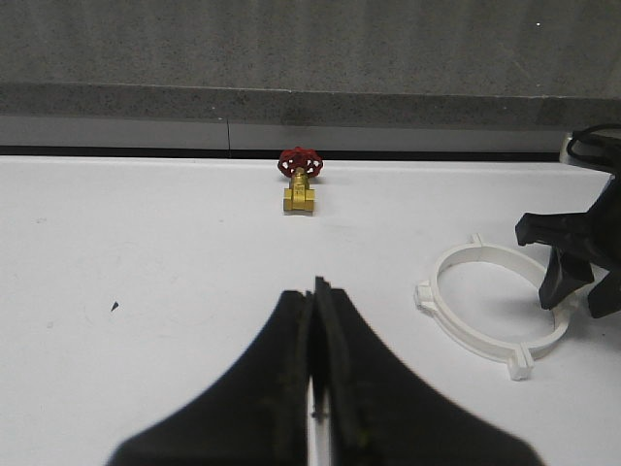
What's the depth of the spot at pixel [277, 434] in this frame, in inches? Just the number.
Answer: 2.5
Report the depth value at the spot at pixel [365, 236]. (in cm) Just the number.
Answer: 50.4
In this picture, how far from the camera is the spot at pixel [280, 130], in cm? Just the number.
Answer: 58.7
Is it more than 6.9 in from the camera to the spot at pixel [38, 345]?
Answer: yep
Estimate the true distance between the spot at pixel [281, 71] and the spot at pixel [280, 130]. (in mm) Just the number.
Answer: 70
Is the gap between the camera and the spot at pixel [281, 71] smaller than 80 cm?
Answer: yep
